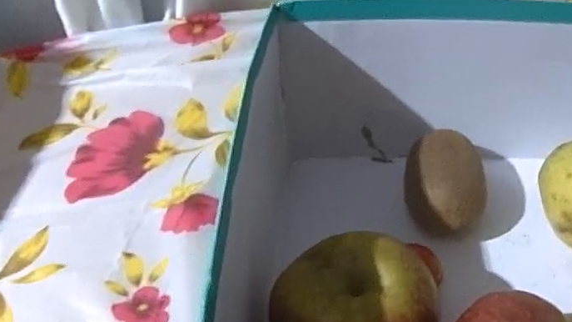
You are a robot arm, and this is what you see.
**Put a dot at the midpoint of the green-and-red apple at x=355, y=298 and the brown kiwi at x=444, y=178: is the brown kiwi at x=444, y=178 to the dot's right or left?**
Right

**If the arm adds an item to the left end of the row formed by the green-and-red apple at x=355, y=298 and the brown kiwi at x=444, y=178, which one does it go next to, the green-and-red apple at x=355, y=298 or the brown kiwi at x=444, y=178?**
The green-and-red apple

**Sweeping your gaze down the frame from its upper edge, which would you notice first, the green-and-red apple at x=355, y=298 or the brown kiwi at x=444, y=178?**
The brown kiwi

